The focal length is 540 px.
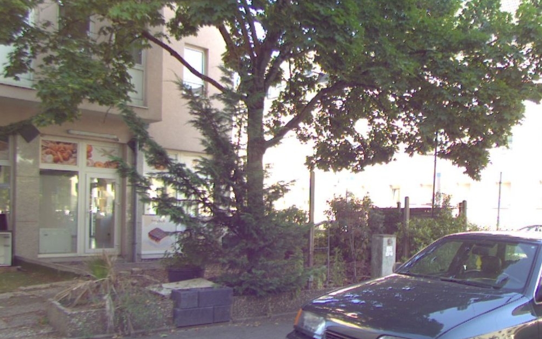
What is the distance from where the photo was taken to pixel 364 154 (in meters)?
14.7

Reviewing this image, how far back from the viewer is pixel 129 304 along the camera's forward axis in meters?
5.99

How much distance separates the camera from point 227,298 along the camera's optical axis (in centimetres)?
672

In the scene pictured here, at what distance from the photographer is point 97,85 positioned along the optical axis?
7109mm

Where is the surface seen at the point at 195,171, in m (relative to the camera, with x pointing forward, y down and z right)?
(6.51, 0.04, -0.88)

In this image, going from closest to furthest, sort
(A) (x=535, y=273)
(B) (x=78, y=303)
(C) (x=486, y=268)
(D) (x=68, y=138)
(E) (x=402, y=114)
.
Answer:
(A) (x=535, y=273)
(C) (x=486, y=268)
(B) (x=78, y=303)
(E) (x=402, y=114)
(D) (x=68, y=138)

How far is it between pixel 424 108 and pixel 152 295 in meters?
5.41

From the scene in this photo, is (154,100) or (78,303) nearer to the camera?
(78,303)

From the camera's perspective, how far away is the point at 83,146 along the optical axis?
14.6m

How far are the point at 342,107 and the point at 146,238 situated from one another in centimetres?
666

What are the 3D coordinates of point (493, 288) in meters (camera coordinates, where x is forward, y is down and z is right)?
(4.14, 0.90, 1.77)

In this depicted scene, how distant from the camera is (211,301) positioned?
21.8 ft

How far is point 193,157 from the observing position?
7871 millimetres

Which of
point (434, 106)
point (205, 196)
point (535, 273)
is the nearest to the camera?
point (535, 273)

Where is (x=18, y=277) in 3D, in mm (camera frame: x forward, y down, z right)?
(10586, 2028, -4893)

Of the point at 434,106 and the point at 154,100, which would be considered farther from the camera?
the point at 154,100

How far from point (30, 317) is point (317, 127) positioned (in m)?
9.31

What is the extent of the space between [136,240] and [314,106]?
6400 millimetres

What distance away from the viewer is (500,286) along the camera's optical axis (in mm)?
4259

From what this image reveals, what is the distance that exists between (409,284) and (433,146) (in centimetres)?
891

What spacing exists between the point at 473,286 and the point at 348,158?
917 cm

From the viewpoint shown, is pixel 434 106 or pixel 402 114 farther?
pixel 402 114

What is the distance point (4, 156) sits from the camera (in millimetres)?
13299
